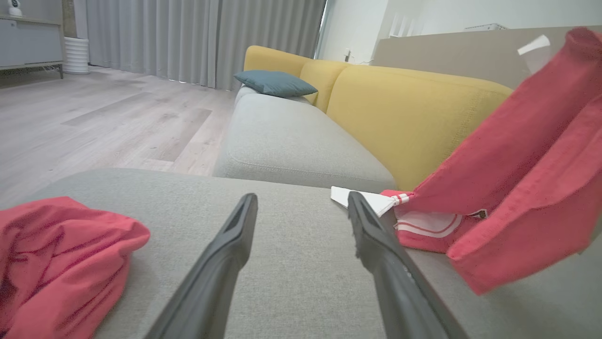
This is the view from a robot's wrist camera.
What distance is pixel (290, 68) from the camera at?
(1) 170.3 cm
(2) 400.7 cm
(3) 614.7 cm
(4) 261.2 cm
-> 4
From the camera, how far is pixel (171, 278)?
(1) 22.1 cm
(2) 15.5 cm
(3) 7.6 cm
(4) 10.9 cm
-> 1
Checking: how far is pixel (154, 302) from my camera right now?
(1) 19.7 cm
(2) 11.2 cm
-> 1
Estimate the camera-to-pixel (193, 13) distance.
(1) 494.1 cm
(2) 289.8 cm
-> 2
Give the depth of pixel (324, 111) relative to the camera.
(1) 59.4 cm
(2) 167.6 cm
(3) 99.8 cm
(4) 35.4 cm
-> 2
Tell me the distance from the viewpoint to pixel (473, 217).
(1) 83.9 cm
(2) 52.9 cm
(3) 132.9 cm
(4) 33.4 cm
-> 4
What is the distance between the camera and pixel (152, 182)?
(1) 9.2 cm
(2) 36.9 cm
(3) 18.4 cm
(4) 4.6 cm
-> 2
